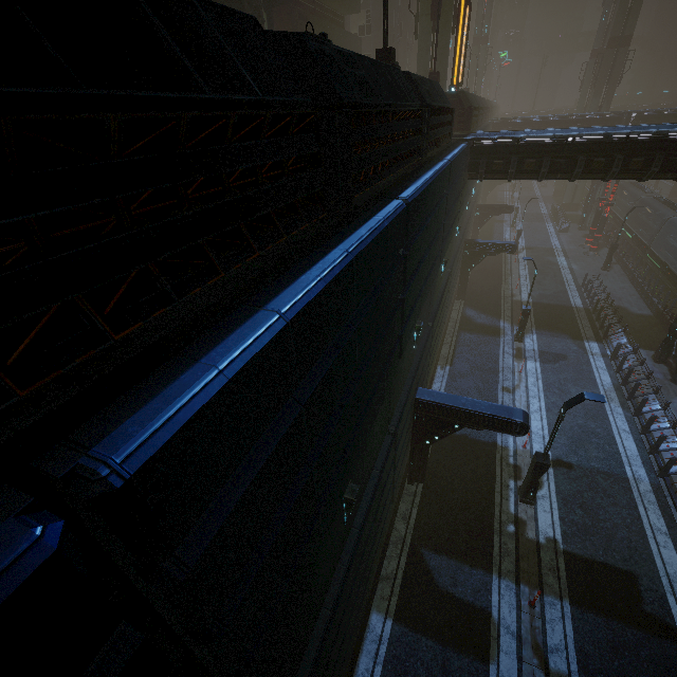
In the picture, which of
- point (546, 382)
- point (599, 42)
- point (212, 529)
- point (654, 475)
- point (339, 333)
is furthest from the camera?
point (599, 42)

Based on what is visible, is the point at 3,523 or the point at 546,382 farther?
the point at 546,382

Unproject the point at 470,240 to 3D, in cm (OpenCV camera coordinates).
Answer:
(987, -733, 2538)

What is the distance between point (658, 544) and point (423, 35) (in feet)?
99.8

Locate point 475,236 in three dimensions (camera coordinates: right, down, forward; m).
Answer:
(14.73, -10.98, 36.41)

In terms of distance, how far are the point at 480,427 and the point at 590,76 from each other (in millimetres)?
62850

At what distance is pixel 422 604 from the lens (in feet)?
35.6

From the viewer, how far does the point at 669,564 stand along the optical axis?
37.4 feet

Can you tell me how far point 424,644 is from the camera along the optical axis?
32.9ft

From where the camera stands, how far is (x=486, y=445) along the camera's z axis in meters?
15.8

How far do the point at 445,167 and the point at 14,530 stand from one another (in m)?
11.0

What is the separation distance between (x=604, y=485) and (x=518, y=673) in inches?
318

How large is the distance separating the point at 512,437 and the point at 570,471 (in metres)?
2.53

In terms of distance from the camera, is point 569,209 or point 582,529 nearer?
point 582,529

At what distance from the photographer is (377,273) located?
488 cm

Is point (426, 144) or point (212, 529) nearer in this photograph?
point (212, 529)

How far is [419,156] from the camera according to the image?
28.8ft

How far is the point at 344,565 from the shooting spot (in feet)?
21.5

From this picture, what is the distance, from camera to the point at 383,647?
10.0 m

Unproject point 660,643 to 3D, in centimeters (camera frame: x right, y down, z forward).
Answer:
(928, 879, 975)

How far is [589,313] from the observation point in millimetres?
25125

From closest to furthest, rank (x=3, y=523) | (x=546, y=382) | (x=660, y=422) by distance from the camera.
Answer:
(x=3, y=523) → (x=660, y=422) → (x=546, y=382)

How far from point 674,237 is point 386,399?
3407cm
